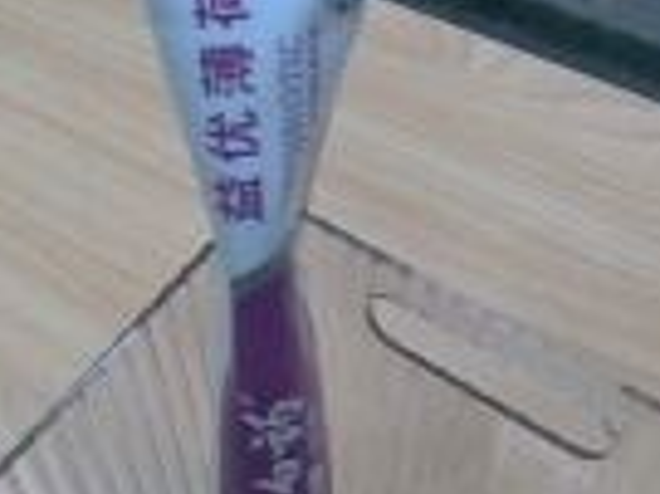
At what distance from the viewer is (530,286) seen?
353mm

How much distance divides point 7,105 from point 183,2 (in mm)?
282

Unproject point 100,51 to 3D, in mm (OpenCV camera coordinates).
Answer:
(-95, -80, 440)

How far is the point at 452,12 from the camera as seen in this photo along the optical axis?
4.866 feet

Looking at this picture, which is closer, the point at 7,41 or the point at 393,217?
the point at 393,217

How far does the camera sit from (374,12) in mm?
460

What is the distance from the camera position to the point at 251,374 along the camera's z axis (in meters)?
0.185

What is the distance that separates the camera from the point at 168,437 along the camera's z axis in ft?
0.718

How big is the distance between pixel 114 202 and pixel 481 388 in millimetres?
206

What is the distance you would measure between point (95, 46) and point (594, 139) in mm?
204

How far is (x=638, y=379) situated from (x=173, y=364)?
0.566 feet

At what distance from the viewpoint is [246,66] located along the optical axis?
6.27 inches

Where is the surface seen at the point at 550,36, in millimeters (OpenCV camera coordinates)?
(292, -278, 1450)

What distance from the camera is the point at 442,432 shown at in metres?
0.222

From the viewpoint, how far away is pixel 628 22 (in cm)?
147.1

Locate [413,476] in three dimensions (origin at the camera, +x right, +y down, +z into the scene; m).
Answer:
(0.019, 0.052, 0.238)

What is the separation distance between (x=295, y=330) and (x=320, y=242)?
3.0cm

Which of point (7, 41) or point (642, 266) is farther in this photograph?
point (7, 41)

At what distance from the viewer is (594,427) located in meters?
0.193

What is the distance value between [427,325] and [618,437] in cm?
4.1
